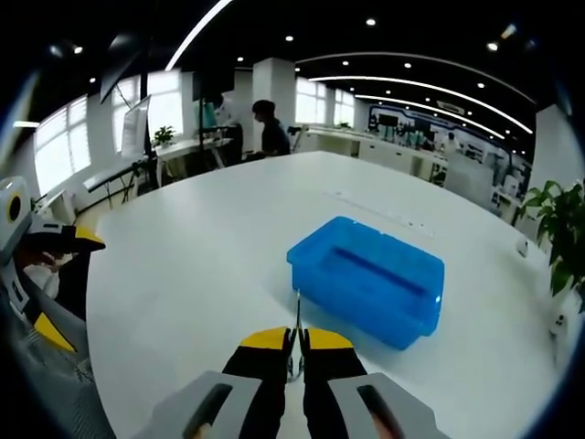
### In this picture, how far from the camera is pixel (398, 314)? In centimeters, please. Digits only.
14.1

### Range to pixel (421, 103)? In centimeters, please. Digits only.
356.1

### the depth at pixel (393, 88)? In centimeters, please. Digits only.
373.3

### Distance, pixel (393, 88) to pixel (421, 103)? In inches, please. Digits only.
35.6

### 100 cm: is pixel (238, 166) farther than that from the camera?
Nope.

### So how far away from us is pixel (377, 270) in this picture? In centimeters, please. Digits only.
25.1

